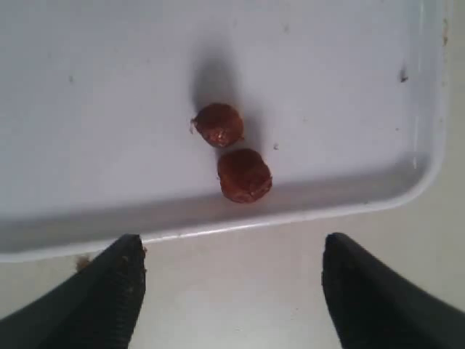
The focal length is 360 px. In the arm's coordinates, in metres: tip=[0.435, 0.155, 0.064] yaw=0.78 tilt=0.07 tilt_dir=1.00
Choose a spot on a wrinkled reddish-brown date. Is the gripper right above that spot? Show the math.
Wrinkled reddish-brown date: at (244, 174)
Spot straight below the gripper: (224, 189)
Offset right in the picture ≈ 0.009 m
Offset up in the picture ≈ 0.008 m
Picture right, in the arm's axes = (cos(yaw), sin(yaw)) = (cos(0.78), sin(0.78)) = (0.711, 0.703)
Picture up, in the arm's axes = (-sin(yaw), cos(yaw)) = (-0.703, 0.711)
Move = offset right × picture right + offset up × picture up = 0.009 × (0.711, 0.703) + 0.008 × (-0.703, 0.711) = (0.001, 0.012) m
Goal = tip + move = (0.435, 0.155) + (0.001, 0.012) = (0.436, 0.167) m
Distance to move = √(0.001² + 0.012²) = 0.012 m
Lined up (within 0.02 m)? 0.012 < 0.02, so yes
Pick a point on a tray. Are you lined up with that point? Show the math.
Tray: at (336, 83)
Spot straight below the gripper: (224, 189)
Offset right in the picture ≈ 0.058 m
Offset up in the picture ≈ 0.048 m
Picture right, in the arm's axes = (cos(yaw), sin(yaw)) = (cos(0.78), sin(0.78)) = (0.711, 0.703)
Picture up, in the arm's axes = (-sin(yaw), cos(yaw)) = (-0.703, 0.711)
Move = offset right × picture right + offset up × picture up = 0.058 × (0.711, 0.703) + 0.048 × (-0.703, 0.711) = (0.007, 0.075) m
Goal = tip + move = (0.435, 0.155) + (0.007, 0.075) = (0.442, 0.230) m
Distance to move = √(0.007² + 0.075²) = 0.075 m
Lined up (within 0.02 m)? 0.075 ≥ 0.02, so no
